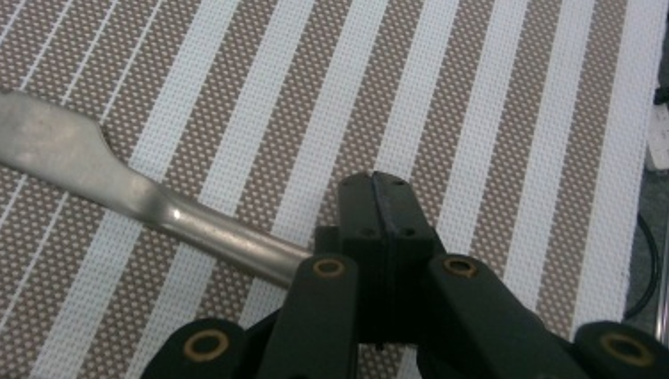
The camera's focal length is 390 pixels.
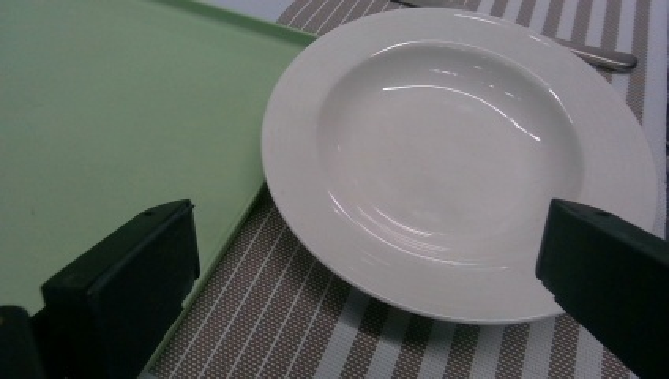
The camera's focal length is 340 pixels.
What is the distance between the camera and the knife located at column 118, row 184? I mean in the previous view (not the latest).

4.3 inches

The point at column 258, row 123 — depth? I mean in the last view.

9.5 inches

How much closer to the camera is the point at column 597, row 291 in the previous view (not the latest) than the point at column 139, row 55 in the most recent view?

6.3 inches

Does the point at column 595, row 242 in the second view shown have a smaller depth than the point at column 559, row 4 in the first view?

yes

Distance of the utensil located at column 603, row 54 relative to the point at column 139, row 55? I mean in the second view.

14.5 inches

